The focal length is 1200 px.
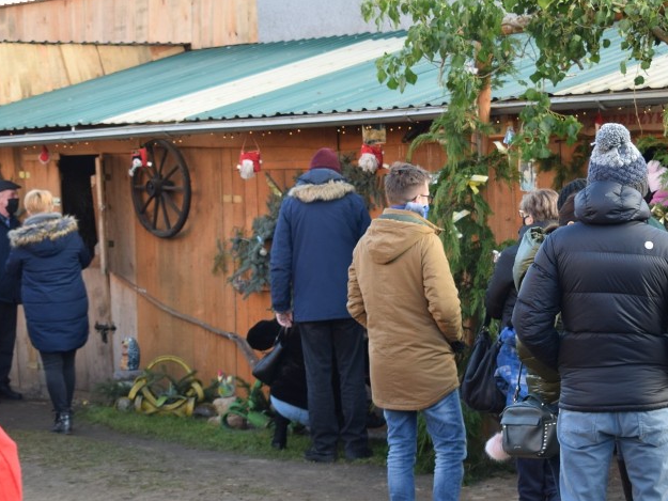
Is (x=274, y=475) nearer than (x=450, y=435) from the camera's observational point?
No

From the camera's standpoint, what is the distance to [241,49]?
13.3 metres

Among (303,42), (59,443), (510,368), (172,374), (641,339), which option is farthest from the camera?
(303,42)

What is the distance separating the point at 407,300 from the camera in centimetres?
596

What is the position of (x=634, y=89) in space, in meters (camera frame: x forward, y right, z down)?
(6.94, 1.75, -0.94)

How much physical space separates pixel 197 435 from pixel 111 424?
0.96 meters

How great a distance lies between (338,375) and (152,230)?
3151mm

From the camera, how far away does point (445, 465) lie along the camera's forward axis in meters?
5.84

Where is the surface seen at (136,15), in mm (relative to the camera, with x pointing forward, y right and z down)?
(14693, -2409, -2866)

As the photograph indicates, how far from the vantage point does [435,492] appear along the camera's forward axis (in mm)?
5833

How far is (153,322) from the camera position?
10.9 metres

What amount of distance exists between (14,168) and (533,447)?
819 centimetres

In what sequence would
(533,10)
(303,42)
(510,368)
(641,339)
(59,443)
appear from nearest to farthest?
(641,339) < (510,368) < (533,10) < (59,443) < (303,42)

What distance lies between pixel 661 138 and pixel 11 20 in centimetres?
1161

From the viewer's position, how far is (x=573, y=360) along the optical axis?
4.43 meters

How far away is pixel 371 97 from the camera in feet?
28.6

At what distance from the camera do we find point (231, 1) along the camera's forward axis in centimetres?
1354

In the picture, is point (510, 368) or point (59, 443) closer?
point (510, 368)

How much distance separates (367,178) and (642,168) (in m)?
4.34

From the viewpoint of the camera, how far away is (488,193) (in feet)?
27.1

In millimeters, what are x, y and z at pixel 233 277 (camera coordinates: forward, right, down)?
(9739, -814, 217)

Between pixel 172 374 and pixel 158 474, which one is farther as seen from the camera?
pixel 172 374

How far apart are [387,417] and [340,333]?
1.96m
